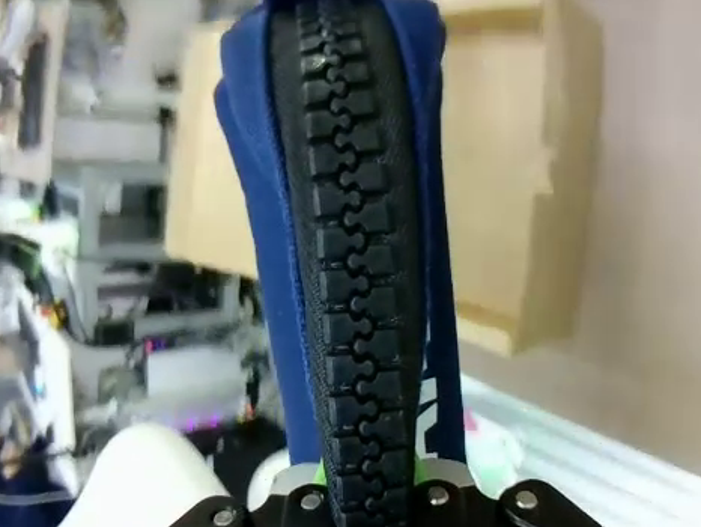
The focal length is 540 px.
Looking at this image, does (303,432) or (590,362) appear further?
(590,362)

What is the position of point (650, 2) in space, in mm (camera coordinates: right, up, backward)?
(216, 191, -327)

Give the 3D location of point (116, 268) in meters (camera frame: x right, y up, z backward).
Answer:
(-0.817, -0.011, -1.813)

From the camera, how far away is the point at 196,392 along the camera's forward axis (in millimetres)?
2108

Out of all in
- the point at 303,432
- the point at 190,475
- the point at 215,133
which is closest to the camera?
the point at 303,432

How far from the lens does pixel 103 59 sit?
3.478 metres

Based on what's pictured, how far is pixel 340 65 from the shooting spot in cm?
8.4

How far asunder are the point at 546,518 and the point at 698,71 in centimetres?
34.6

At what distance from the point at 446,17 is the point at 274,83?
1.129 ft

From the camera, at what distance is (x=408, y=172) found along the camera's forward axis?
0.285ft

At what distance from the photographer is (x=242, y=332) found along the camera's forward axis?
2204mm

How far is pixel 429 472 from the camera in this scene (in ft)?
0.378

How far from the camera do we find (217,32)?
505mm

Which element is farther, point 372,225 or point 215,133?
point 215,133

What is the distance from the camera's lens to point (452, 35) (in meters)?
0.450

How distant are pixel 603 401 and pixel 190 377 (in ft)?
6.301

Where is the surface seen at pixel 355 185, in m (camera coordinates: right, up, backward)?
(0.001, 0.012, -0.085)

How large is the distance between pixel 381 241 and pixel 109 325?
75.20 inches

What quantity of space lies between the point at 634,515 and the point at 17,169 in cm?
208.2

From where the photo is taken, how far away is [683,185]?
0.328 metres

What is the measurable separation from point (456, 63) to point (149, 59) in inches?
115.26

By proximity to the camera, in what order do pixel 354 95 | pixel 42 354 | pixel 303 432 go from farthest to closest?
1. pixel 42 354
2. pixel 303 432
3. pixel 354 95

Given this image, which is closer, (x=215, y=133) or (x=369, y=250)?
(x=369, y=250)
